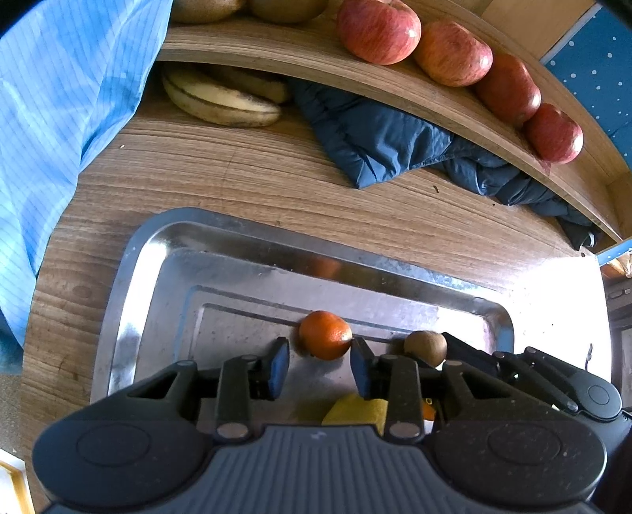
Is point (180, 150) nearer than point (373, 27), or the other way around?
point (373, 27)

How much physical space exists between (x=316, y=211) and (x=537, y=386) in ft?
0.616

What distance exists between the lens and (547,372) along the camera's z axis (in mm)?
135

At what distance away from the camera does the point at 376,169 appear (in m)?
0.221

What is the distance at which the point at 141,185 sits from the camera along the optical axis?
173 mm

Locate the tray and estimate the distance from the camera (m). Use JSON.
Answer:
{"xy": [118, 300], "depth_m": 0.135}

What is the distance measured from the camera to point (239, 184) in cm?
19.5

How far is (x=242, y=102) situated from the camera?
18.7cm

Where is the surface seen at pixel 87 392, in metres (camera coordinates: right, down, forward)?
(-0.141, 0.072, 0.125)

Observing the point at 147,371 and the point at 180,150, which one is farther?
the point at 180,150

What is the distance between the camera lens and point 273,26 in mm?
166

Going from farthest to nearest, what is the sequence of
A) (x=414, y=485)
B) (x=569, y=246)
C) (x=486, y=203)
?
(x=569, y=246), (x=486, y=203), (x=414, y=485)

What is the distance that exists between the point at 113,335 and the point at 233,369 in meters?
0.094

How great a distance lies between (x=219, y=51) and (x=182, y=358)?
0.199 metres

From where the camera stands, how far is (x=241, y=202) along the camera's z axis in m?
0.192

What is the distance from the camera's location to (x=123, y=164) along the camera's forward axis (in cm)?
17.3

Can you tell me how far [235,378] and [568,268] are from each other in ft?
1.387

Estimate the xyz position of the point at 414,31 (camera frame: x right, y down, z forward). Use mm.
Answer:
(66, -167, 142)
